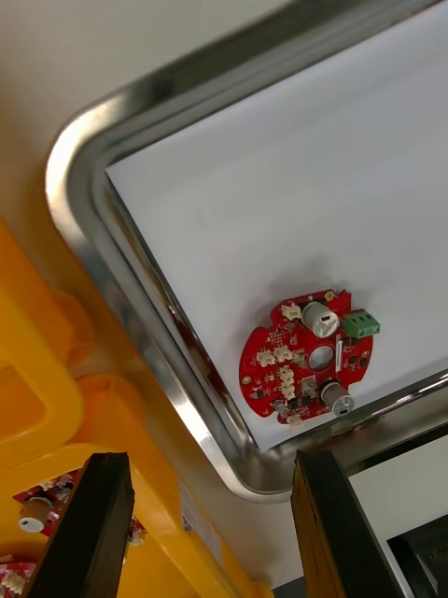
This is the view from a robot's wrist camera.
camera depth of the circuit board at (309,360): 8.9 inches
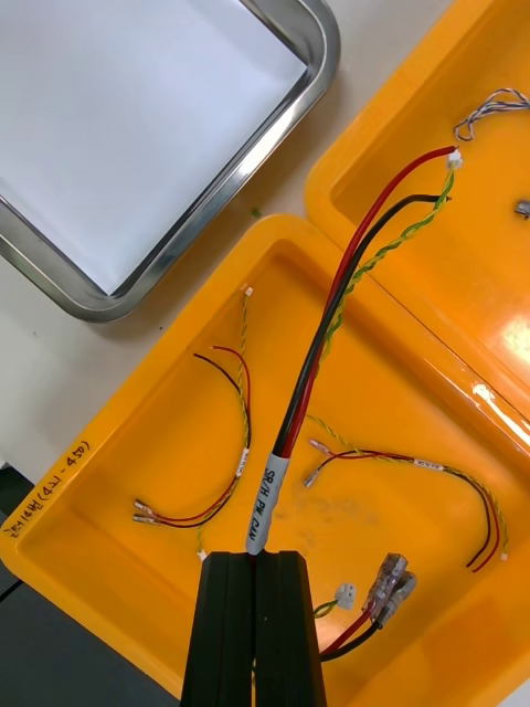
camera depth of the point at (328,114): 12.0 inches
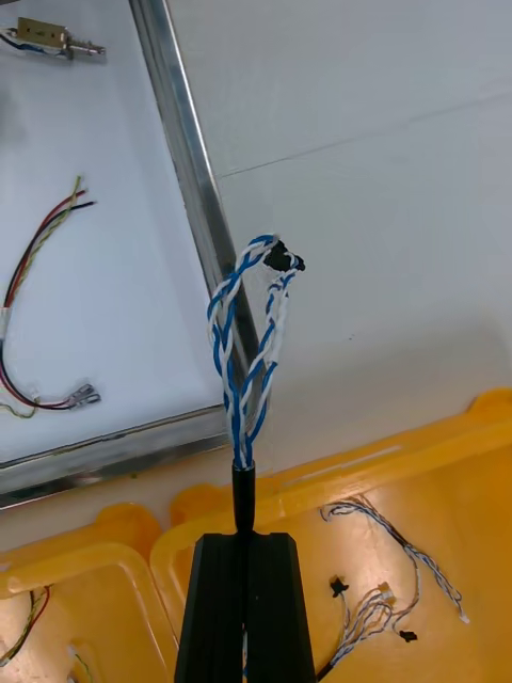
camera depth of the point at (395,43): 11.6 inches
